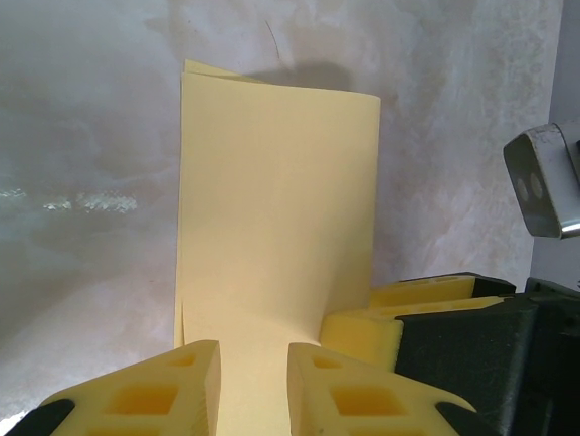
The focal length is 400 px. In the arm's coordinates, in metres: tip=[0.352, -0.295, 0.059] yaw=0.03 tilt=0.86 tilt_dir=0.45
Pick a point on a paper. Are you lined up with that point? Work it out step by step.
Paper: at (278, 193)
Going straight down, the gripper lands at: (154, 311)
Error right in the image ~ 0.049 m
Error up in the image ~ 0.035 m
Image right, in the arm's axes = (cos(yaw), sin(yaw)) = (cos(0.03), sin(0.03)) = (1.000, 0.030)
Image up, in the arm's axes = (-sin(yaw), cos(yaw)) = (-0.030, 1.000)
Move = error right * image right + error up * image up = 0.049 * (1.000, 0.030) + 0.035 * (-0.030, 1.000) = (0.048, 0.036) m
Target = tip + move = (0.352, -0.295) + (0.048, 0.036) = (0.400, -0.259) m
Distance to move = sqrt(0.048**2 + 0.036**2) = 0.060 m
Lined up (within 0.02 m)? 0.060 >= 0.02, so no
